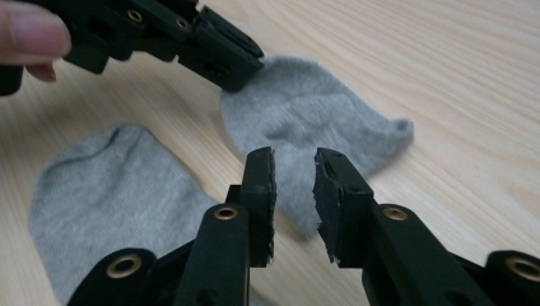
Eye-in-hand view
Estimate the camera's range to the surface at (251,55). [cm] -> The depth is 15.0 cm.
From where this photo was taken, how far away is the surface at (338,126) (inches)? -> Its depth is about 5.8 in.
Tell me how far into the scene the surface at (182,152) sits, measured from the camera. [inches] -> Looks like 6.4 in.
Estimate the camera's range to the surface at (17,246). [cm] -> About 14.1 cm.
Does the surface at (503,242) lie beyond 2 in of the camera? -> yes
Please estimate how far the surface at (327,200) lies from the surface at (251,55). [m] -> Best guess: 0.100 m.
